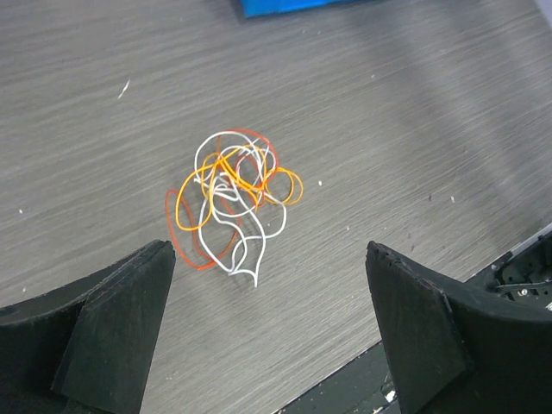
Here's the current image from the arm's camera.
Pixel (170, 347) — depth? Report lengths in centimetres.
32.3 centimetres
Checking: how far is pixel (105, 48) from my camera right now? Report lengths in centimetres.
36.6 centimetres
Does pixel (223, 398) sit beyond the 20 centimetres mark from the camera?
yes
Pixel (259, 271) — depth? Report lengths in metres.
0.360 metres
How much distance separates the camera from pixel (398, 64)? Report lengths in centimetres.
46.3 centimetres
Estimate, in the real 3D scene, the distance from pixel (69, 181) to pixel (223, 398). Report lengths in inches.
10.3 inches
